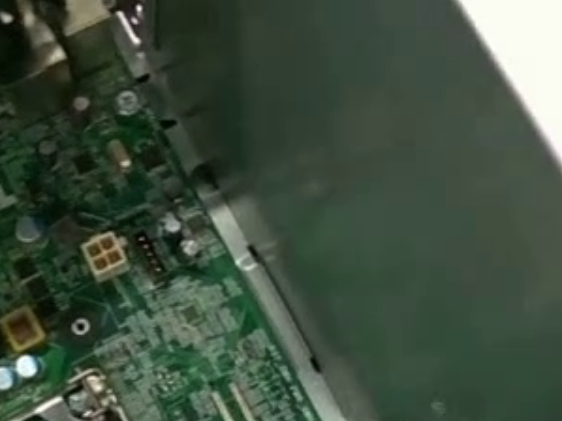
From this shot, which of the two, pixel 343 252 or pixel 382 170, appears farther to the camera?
pixel 343 252

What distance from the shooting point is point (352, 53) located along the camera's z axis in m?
0.121

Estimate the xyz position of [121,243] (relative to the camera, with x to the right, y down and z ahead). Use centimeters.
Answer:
(-4.7, 1.0, 21.4)

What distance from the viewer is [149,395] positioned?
0.208 m

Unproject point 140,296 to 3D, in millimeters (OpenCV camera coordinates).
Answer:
(-42, 25, 215)

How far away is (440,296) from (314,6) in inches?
2.08

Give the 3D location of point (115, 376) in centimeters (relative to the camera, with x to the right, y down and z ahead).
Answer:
(-4.8, 4.8, 20.8)

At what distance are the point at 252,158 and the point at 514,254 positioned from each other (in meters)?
0.099

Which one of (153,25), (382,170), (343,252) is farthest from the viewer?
(153,25)

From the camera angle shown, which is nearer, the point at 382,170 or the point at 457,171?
the point at 457,171

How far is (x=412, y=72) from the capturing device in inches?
4.27

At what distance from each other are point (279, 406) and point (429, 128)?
125mm

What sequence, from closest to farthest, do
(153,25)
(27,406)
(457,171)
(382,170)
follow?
(457,171) → (382,170) → (27,406) → (153,25)

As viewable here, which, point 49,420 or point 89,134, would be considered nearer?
point 49,420

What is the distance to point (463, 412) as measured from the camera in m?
0.145

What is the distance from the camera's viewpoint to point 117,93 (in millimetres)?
230

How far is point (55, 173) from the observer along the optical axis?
22.1cm

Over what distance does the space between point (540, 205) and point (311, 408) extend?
0.443ft

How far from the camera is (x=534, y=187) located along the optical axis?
9.6 centimetres

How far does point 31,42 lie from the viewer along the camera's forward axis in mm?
198

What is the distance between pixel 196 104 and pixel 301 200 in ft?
0.199

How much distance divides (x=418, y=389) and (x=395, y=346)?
10 millimetres

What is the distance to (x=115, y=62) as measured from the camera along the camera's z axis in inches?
9.17
